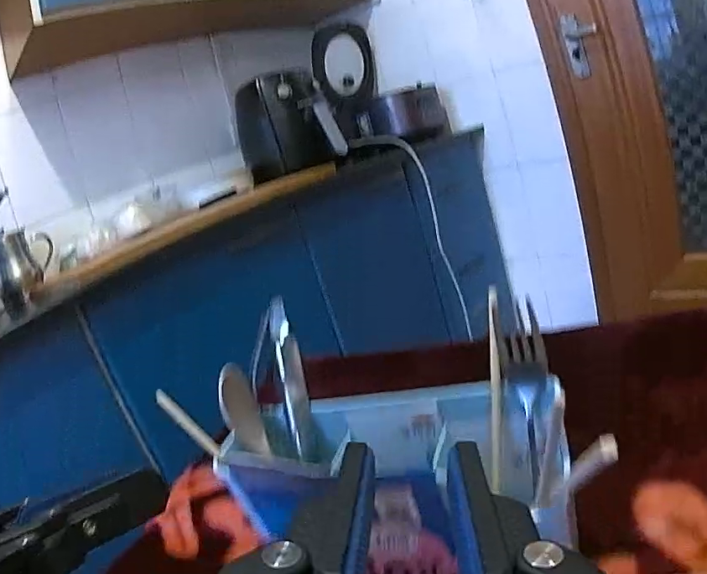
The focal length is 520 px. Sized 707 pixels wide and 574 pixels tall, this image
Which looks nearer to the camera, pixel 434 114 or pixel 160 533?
pixel 160 533

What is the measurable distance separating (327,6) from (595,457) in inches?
65.36

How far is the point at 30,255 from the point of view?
3.234ft

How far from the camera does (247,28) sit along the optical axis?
1483 millimetres

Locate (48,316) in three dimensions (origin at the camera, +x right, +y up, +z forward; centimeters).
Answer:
(-44.9, -3.4, 65.8)

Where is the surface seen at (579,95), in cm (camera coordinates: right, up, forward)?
(60.7, 54.3, 125.2)

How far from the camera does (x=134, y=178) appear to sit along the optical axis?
4.166 feet

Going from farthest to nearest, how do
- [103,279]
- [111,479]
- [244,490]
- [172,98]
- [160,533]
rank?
[172,98] > [103,279] > [160,533] > [244,490] > [111,479]

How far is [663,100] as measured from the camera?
43.75 inches

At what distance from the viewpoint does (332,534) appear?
85mm

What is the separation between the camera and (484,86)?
57.16 inches

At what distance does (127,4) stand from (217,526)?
3.484 ft

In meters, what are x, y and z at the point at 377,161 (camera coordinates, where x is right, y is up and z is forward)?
(0.053, 0.292, 1.169)

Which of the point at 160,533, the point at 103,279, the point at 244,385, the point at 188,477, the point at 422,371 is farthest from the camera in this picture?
the point at 103,279

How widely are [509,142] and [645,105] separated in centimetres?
44.3

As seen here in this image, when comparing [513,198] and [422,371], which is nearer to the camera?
[422,371]

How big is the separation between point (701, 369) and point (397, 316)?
897 mm

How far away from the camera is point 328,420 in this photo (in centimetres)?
30.5

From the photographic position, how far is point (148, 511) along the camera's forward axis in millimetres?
167

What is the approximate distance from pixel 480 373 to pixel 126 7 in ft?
3.463

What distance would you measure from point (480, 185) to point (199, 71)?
933 mm

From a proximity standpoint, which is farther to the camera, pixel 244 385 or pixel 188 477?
pixel 188 477

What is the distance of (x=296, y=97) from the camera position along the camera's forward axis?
1.252m
